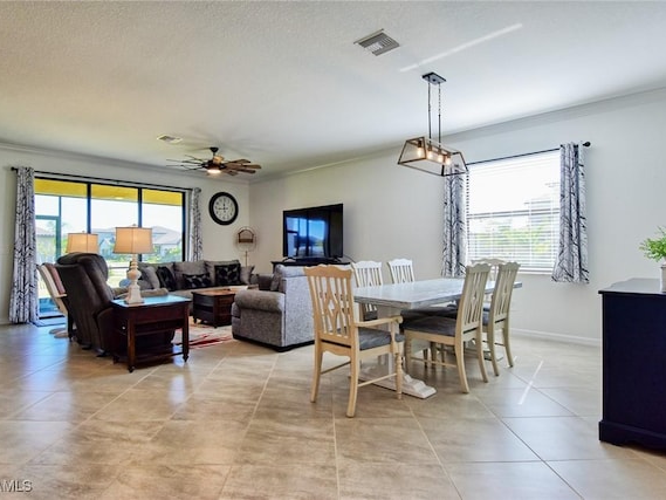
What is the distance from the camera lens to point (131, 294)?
372cm

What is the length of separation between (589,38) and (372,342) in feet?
9.22

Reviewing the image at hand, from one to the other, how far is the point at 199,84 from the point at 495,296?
11.0ft

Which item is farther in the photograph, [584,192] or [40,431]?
[584,192]

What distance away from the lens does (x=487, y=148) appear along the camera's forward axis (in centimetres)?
527

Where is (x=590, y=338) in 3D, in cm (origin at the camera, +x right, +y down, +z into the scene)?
(284, 98, 442)

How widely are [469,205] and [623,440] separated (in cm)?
366

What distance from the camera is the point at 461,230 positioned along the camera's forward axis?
17.5ft

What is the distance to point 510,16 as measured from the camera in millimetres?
2745

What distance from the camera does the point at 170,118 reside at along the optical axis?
15.5ft

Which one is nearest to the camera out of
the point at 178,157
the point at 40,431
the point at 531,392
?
the point at 40,431

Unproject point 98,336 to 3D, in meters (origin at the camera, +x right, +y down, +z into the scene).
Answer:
(-2.37, 0.87, 3.95)

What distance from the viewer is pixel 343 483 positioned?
1.85 meters

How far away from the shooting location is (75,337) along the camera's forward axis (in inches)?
188

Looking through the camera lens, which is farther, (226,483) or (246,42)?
(246,42)

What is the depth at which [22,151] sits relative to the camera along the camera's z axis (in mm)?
5969

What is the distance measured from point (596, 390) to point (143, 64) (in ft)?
14.7

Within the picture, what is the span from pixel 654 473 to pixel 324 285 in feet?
6.67

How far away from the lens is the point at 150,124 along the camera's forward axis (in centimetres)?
491

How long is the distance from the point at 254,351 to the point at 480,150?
3884 mm

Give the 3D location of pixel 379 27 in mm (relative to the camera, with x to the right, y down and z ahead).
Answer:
(334, -1595, 2841)

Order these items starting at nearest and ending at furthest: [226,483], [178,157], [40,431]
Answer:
1. [226,483]
2. [40,431]
3. [178,157]

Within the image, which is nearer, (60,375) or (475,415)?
(475,415)
